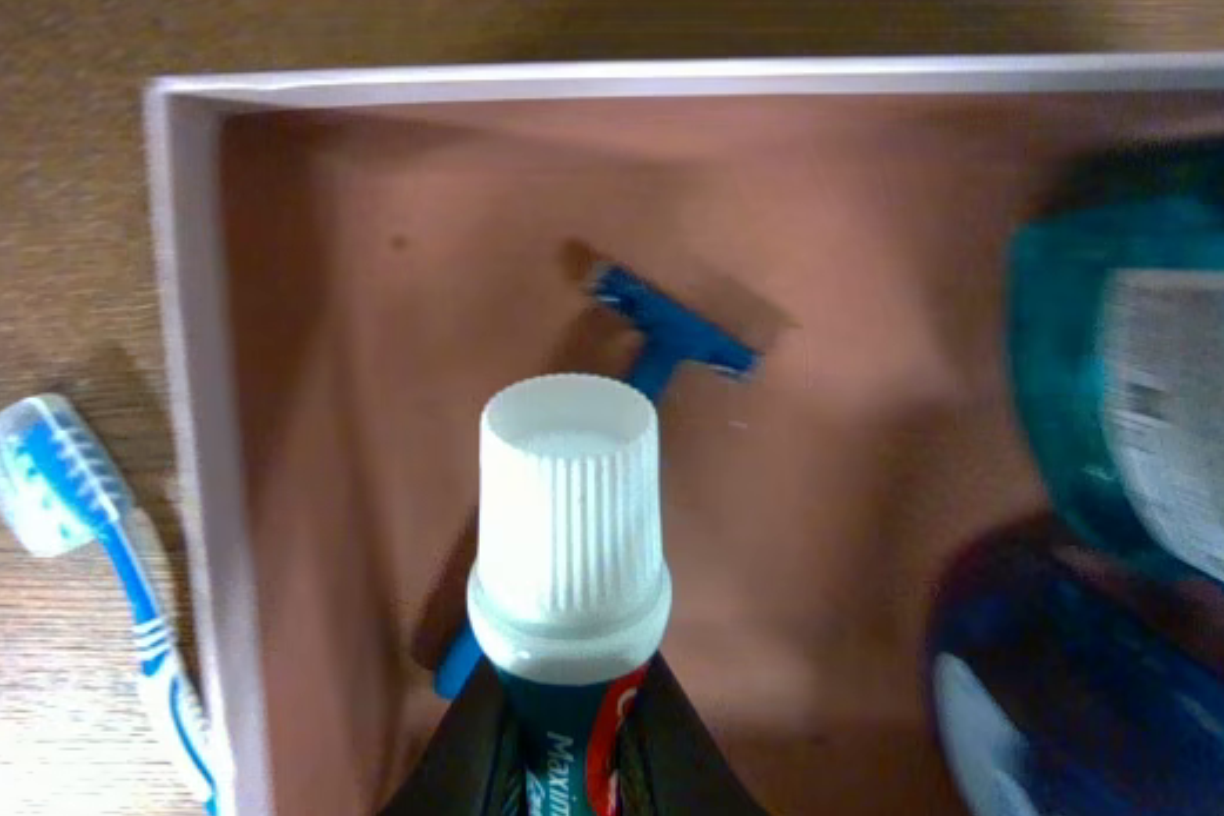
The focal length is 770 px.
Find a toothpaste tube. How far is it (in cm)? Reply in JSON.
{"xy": [569, 582], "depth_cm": 6.8}
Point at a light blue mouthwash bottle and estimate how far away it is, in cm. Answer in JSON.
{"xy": [1171, 276], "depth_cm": 12.7}
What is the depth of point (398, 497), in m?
0.195
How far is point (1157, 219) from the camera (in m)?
0.137
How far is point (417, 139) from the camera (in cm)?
17.0
